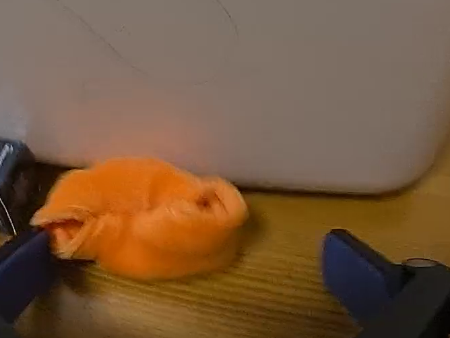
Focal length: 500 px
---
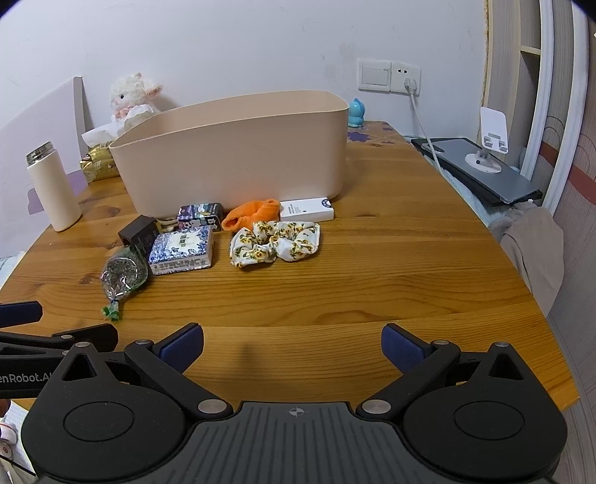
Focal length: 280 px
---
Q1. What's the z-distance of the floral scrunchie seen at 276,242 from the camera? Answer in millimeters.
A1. 253

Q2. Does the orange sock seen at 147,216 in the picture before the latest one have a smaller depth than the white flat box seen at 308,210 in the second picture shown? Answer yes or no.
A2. Yes

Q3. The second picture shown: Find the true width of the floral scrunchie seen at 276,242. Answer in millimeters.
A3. 38

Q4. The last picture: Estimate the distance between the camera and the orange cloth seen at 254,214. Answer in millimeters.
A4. 292

